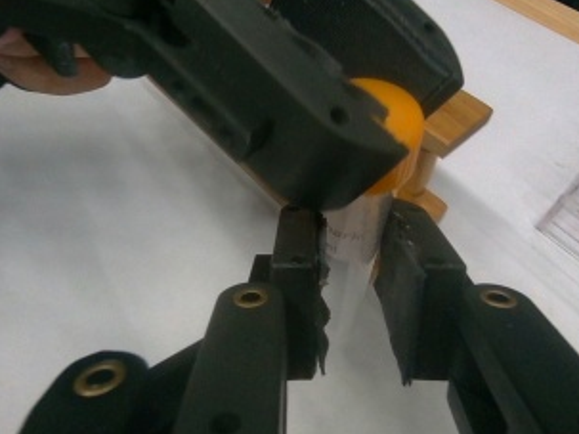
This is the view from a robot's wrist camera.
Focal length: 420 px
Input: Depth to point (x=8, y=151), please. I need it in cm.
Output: 28.4 cm, roughly.
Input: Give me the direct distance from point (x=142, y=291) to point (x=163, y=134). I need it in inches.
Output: Close to 4.7 in.
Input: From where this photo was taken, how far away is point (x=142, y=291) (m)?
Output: That's 0.223 m.
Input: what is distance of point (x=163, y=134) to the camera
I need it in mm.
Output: Somewhere near 293 mm.
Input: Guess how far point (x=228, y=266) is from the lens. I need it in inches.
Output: Maybe 9.1 in.
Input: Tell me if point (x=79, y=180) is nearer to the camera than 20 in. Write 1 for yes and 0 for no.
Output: 1
